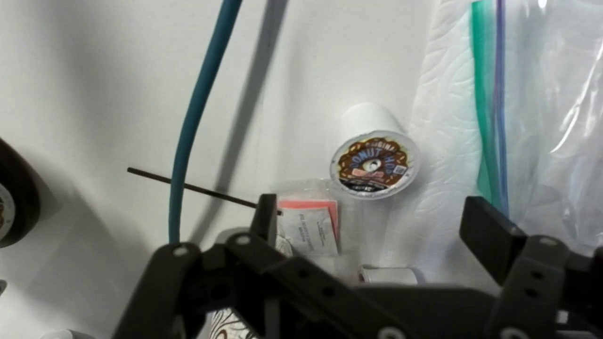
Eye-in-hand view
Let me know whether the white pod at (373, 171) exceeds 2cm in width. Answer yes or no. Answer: yes
